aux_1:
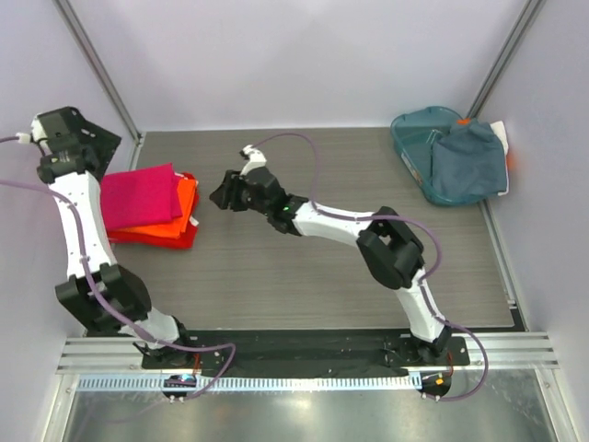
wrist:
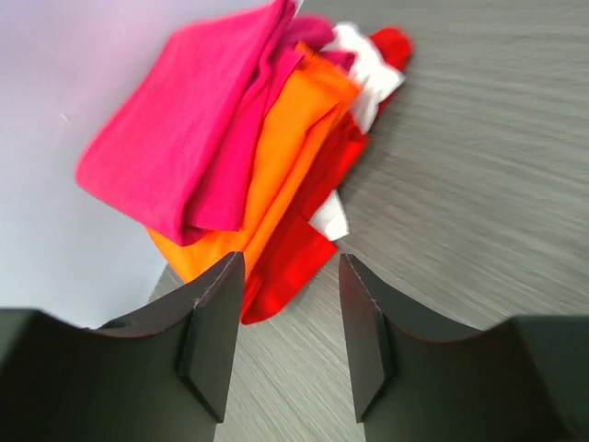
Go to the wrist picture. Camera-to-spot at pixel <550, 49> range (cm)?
It's roughly 24.8 cm from the lens.
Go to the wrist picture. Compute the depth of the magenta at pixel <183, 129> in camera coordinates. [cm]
Its depth is about 29.5 cm.
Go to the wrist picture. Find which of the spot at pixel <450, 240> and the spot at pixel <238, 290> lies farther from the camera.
I think the spot at pixel <450, 240>.
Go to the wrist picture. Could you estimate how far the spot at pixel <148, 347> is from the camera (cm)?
Depth: 5.5 cm.
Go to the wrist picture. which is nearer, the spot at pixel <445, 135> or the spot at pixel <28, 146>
The spot at pixel <445, 135> sits closer.
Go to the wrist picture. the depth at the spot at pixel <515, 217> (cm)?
It's roughly 23.6 cm from the lens.
